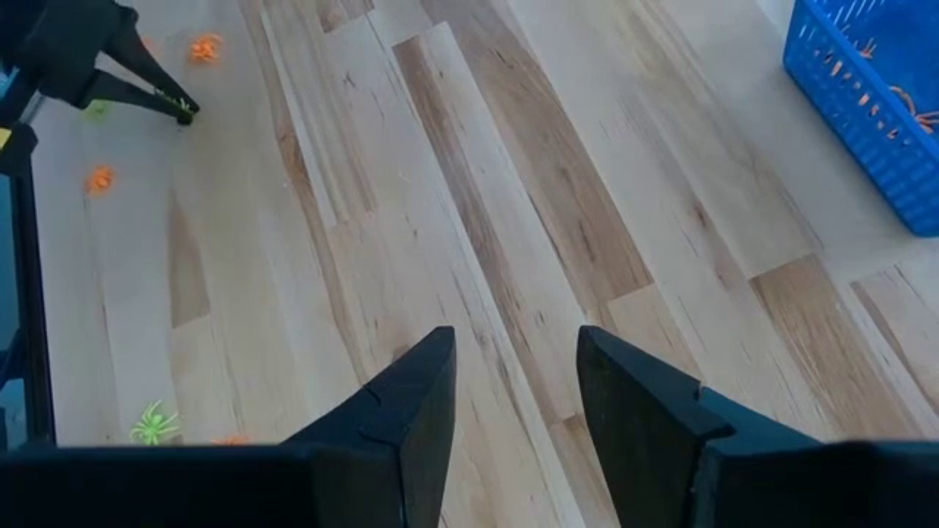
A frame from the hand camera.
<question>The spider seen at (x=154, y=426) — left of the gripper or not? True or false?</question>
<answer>true</answer>
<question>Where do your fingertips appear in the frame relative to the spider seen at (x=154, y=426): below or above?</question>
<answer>Above.</answer>
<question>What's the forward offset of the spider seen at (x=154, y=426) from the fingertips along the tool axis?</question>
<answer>6.2 in.</answer>
